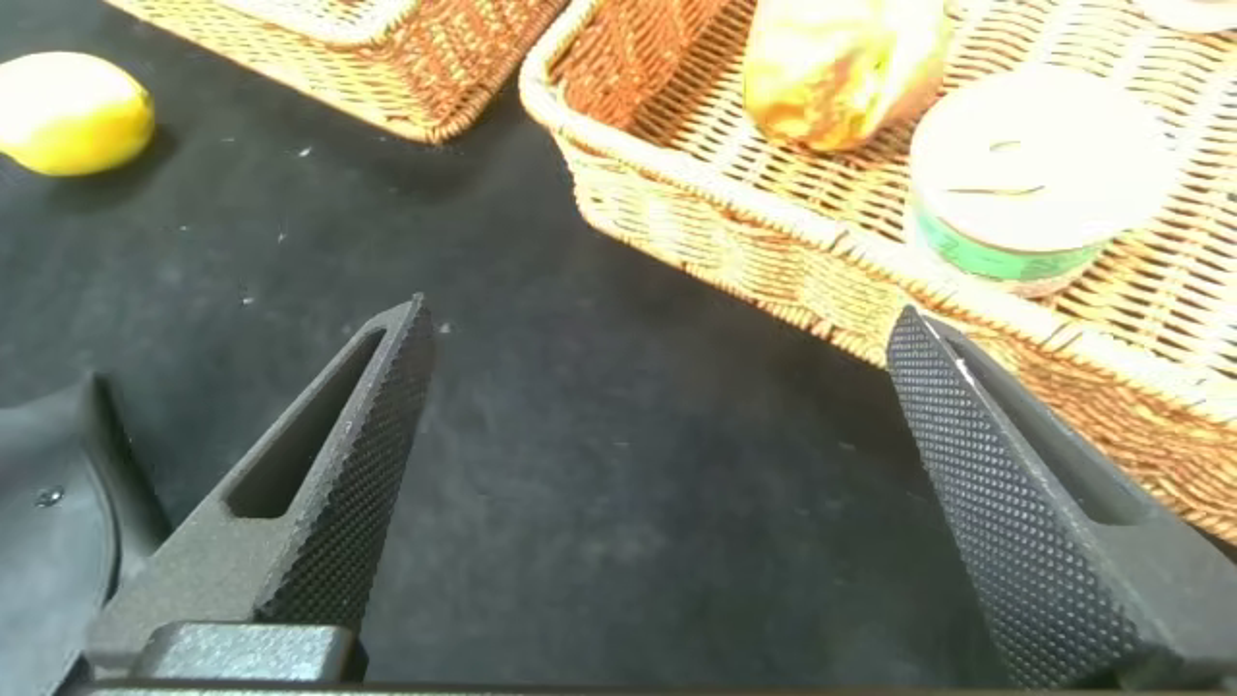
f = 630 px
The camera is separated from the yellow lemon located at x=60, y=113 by 34.7 cm.
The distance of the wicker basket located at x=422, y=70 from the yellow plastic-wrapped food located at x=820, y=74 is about 18.6 cm.
